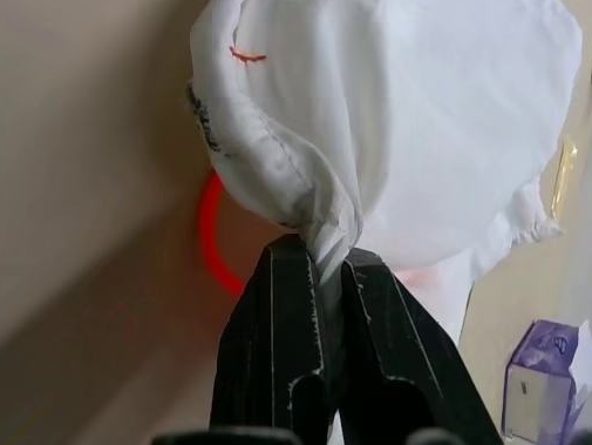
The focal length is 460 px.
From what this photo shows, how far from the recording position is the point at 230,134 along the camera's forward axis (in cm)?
8.4

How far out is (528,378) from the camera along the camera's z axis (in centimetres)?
48.8

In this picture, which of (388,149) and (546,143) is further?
(546,143)

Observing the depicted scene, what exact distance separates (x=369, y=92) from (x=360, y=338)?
0.061 metres

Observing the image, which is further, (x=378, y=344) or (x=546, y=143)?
(x=546, y=143)

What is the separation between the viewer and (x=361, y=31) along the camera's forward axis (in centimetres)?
10.7

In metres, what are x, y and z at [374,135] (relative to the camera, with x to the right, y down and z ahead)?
(0.018, -0.020, 0.106)

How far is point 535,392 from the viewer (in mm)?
488

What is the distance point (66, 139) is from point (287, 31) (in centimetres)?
5.3

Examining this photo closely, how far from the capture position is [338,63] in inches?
4.00

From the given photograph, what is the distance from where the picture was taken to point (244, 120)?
8.4 cm

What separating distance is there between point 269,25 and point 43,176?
5.7 centimetres

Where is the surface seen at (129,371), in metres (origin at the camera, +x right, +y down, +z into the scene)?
(-0.044, 0.039, 0.120)

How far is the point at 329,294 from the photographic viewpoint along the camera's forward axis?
76 millimetres

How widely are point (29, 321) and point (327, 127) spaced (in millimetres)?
76

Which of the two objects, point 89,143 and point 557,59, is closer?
point 89,143

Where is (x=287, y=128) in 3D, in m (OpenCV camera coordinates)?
(-0.002, -0.018, 0.090)

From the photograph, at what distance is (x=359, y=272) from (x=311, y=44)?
0.050 meters

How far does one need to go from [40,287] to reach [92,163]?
29mm

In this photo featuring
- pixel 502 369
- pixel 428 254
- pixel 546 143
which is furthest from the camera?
pixel 502 369

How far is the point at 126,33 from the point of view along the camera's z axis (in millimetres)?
104

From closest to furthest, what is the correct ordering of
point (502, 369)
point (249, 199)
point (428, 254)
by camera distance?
point (249, 199) → point (428, 254) → point (502, 369)

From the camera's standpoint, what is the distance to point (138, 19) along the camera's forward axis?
10.6 cm
